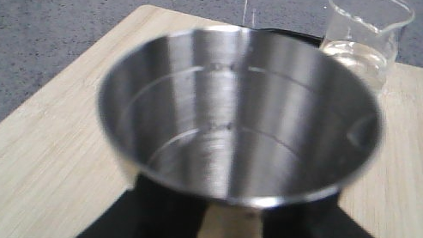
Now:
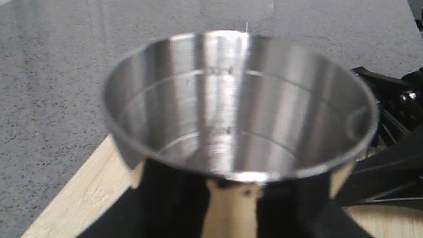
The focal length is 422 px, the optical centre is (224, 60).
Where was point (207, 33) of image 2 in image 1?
moved
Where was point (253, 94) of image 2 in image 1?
moved
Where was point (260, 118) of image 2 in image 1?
moved
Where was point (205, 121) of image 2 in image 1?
moved
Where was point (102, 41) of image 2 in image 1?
out of view
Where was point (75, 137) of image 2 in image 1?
[72, 34]
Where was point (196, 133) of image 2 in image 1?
moved
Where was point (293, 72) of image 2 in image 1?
moved
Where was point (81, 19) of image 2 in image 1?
out of view
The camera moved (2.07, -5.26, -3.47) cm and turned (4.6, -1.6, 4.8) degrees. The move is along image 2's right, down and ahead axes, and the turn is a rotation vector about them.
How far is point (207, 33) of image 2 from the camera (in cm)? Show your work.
In image 1: it moved, so can't triangulate
Depth by eye ≈ 10.9 cm
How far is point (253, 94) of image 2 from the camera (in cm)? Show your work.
In image 1: it moved, so can't triangulate
Depth by eye ≈ 11.6 cm
